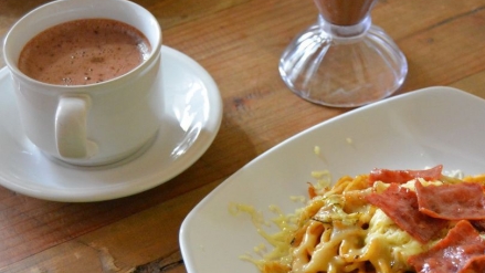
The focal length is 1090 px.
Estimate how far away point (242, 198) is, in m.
0.57
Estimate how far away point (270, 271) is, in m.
0.55
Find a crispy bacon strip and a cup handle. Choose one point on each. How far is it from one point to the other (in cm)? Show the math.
Crispy bacon strip: pixel (451, 255), depth ≈ 51.4 cm
Cup handle: pixel (72, 126), depth ≈ 55.0 cm
Offset across the image ≈ 19.7 cm
Depth offset = 55.0 - 51.4 = 3.6 cm
Total distance = sqrt(offset across the image^2 + depth offset^2) = sqrt(19.7^2 + 3.6^2) = 20.0 cm
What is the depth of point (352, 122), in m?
0.61
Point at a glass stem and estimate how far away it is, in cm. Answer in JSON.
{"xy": [346, 29], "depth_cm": 67.2}
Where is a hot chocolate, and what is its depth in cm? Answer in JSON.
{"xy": [83, 52], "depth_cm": 59.1}
